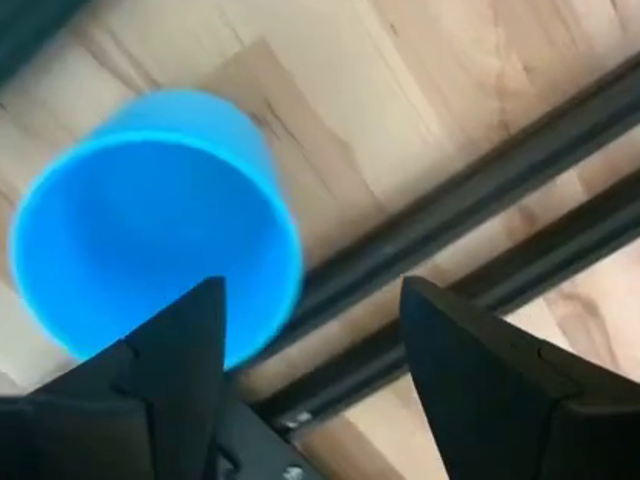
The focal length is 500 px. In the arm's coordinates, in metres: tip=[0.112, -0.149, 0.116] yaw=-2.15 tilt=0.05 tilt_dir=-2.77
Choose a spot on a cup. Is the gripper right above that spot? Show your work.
Cup: at (157, 222)
Going straight down, the gripper lands at: (279, 140)
Error right in the picture ≈ -0.058 m
Error up in the picture ≈ -0.038 m
Picture right, in the arm's axes = (cos(yaw), sin(yaw)) = (cos(-2.15), sin(-2.15)) = (-0.547, -0.837)
Picture up, in the arm's axes = (-sin(yaw), cos(yaw)) = (0.837, -0.547)
Move = error right · picture right + error up · picture up = -0.058 · (-0.547, -0.837) + (-0.038) · (0.837, -0.547) = (0.000, 0.069) m
Target = tip + move = (0.112, -0.149) + (0.000, 0.069) = (0.112, -0.080) m
Length of the move = √(0.000² + 0.069²) = 0.069 m
Lined up (within 0.02 m)? 0.069 ≥ 0.02, so no
